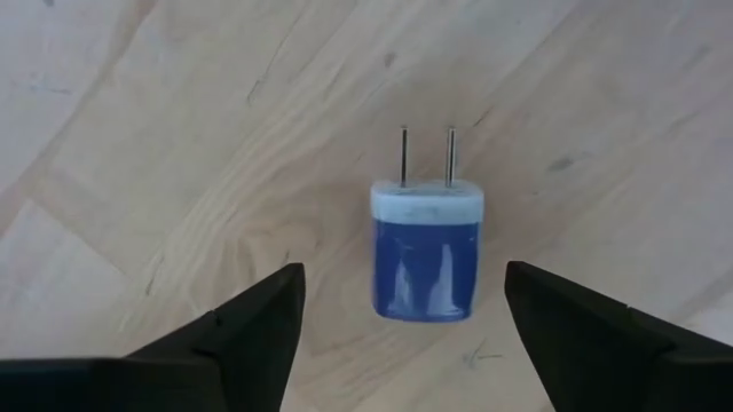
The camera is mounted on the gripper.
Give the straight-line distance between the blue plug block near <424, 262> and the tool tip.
1.3cm
